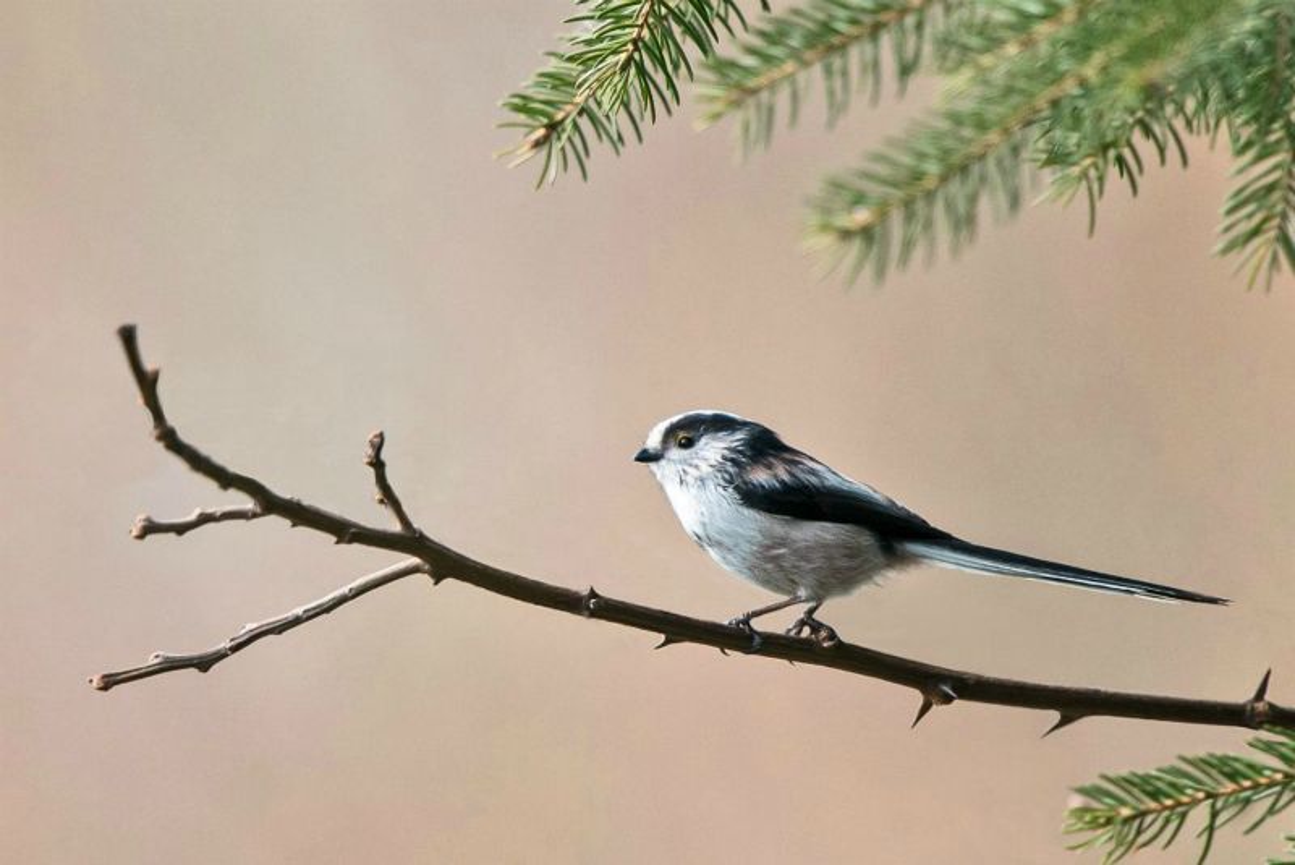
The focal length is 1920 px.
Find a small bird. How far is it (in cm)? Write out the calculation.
Location: (819, 524)
Opposite edges: (635, 460), (1227, 601)
Apparent size = √((1227 − 635)² + (601 − 460)²) = 609 px
Physical size ≈ 13.7 cm
Depth = focal length × physical size / apparent size = 1920 × 13.7 / 609 = 43.2 cm
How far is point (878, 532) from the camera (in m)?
0.430
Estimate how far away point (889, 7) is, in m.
0.291
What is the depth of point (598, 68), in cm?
30.5
